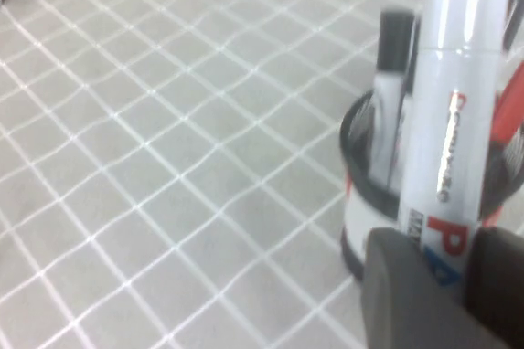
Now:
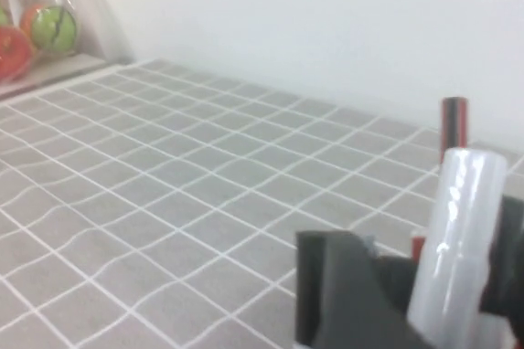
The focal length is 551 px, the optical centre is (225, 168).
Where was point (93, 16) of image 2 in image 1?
out of view
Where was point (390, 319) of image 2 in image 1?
on the gripper
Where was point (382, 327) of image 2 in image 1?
on the gripper
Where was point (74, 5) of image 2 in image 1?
out of view
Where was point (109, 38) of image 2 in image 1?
out of view
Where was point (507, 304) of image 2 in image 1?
on the gripper
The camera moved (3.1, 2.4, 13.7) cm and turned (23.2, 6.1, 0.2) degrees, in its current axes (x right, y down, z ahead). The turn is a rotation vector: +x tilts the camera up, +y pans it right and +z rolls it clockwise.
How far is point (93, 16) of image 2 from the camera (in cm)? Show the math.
In image 1: out of view, so can't triangulate
Depth by eye ≈ 88.4 cm
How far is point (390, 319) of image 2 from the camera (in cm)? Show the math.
In image 1: it moves with the camera, so can't triangulate
Depth by eye ≈ 7.8 cm
